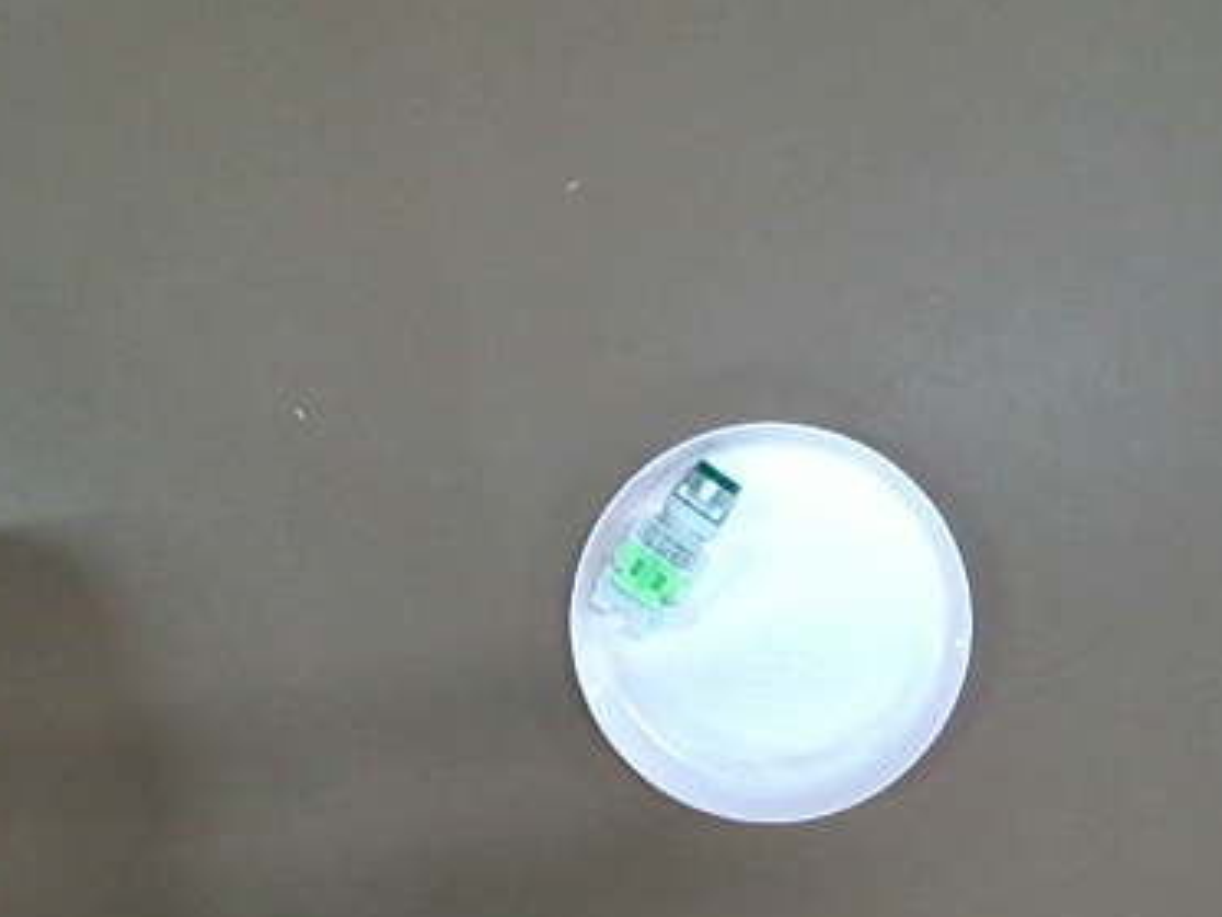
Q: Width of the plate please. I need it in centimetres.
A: Probably around 18.5 cm.
